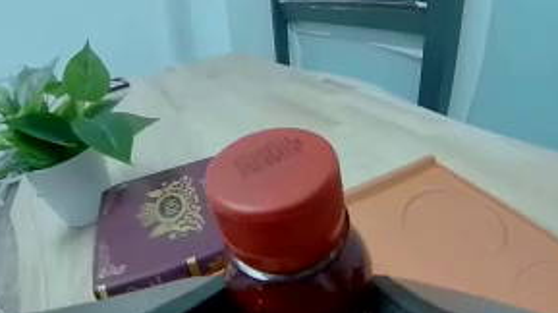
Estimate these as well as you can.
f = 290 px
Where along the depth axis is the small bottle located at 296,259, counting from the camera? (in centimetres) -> Approx. 7.4 centimetres
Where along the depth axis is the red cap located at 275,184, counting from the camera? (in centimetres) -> Approx. 7.3 centimetres
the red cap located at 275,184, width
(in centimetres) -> Approx. 3.4 centimetres
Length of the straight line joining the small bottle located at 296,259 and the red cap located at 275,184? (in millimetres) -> Approx. 22 millimetres
